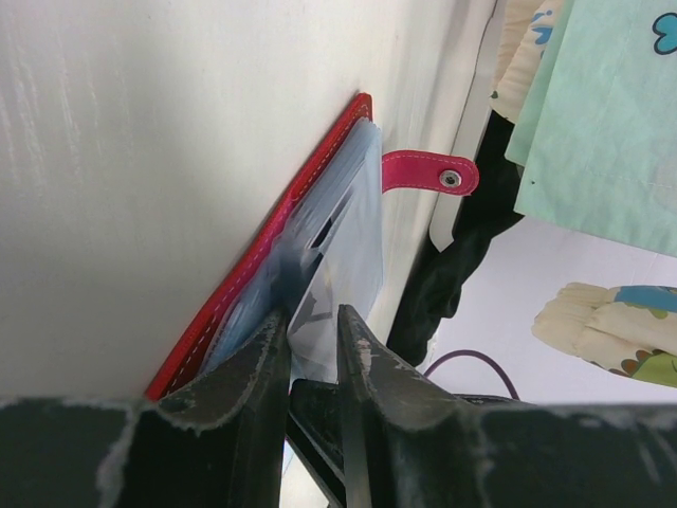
Input: depth of the spot at (x=235, y=416)
Output: 6.2 centimeters
Input: Is the spot at (x=242, y=213) at a shallower depth than the spot at (x=493, y=197)? (yes/no)
Output: yes
Input: i need the depth for the spot at (x=535, y=100)
Output: 23.3 centimeters
Input: camera to the spot at (x=174, y=167) distance pls
Output: 8.6 centimeters
Input: how far away is the spot at (x=106, y=266) from the camera in this shot
Output: 7.7 centimeters
Input: Please tell me the depth of the spot at (x=395, y=382) as seen from the camera.
Output: 8.3 centimeters
